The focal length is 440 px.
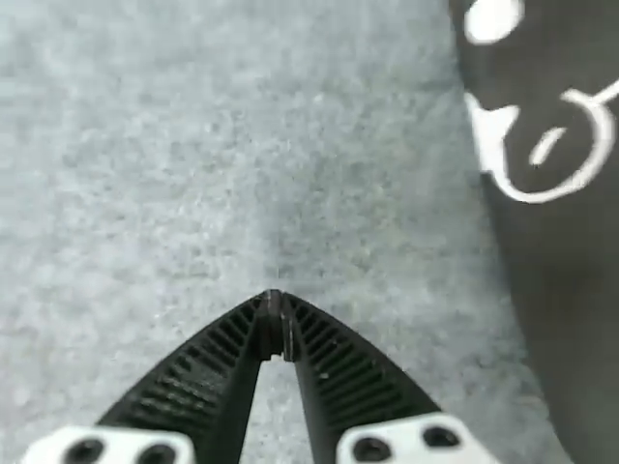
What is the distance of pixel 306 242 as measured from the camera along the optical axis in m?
0.128

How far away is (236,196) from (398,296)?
0.186 ft

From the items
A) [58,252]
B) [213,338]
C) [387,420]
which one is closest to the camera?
[387,420]

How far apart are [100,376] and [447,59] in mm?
140

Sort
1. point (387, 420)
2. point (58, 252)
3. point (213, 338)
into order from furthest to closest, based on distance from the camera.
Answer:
point (58, 252)
point (213, 338)
point (387, 420)

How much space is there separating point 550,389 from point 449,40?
0.357 ft

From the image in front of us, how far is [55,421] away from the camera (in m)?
0.147

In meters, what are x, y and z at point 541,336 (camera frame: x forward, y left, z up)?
(0.131, -0.072, -0.032)

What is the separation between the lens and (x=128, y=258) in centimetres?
13.0

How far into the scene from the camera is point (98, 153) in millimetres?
122

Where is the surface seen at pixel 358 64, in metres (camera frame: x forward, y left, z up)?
(0.115, -0.016, 0.043)

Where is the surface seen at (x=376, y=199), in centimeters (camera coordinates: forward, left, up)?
(12.4, -2.2, 0.8)

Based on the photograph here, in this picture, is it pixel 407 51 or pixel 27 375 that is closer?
pixel 407 51

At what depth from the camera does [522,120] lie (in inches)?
4.36

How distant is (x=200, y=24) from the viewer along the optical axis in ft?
0.373

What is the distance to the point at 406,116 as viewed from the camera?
0.118 m

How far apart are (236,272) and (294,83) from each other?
0.184 feet

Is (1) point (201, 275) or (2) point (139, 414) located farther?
(1) point (201, 275)

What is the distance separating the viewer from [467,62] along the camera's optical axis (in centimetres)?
11.2

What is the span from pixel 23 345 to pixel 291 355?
0.089 meters

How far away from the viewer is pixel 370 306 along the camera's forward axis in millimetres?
133

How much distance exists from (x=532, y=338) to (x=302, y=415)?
0.249 feet

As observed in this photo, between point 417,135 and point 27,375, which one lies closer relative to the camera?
point 417,135
